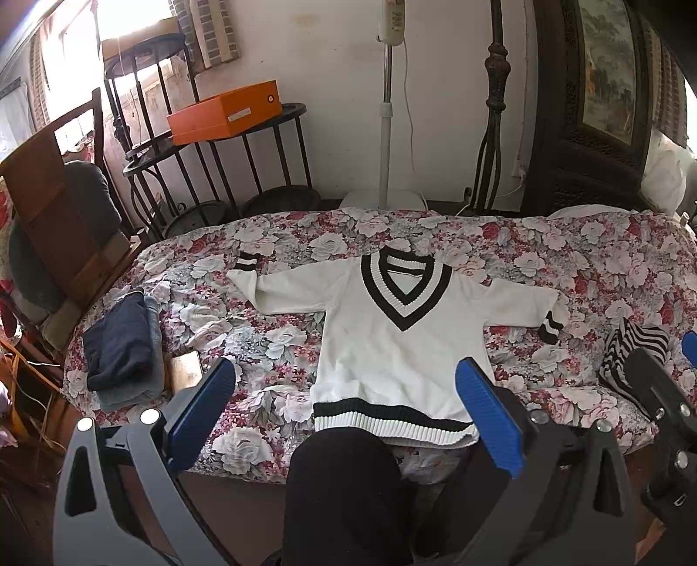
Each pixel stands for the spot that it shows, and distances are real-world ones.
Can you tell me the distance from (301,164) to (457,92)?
730 mm

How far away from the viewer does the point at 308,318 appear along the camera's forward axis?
0.613 metres

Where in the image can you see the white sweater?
(392, 340)

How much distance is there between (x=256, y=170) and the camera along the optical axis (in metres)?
1.052

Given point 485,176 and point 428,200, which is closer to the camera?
point 485,176

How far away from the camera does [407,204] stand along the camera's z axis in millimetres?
1036

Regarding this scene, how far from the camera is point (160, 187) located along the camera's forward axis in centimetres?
98.4

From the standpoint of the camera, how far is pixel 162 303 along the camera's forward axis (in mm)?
545

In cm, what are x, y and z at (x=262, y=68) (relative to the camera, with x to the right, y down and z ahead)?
(-32.5, -89.2, 77.8)

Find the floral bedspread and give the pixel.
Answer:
(588, 270)

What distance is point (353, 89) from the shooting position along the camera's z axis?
842mm

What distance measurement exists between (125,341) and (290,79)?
105.2cm

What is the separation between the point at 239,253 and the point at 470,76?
109.9 centimetres

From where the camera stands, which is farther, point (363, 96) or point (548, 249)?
point (363, 96)

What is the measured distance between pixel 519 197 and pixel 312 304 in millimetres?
1147

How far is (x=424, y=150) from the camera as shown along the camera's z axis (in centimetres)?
98.7

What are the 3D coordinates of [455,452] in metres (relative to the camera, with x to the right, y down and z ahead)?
(0.194, 0.284, 0.366)

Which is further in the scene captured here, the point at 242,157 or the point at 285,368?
the point at 242,157

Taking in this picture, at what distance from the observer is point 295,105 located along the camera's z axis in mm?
810
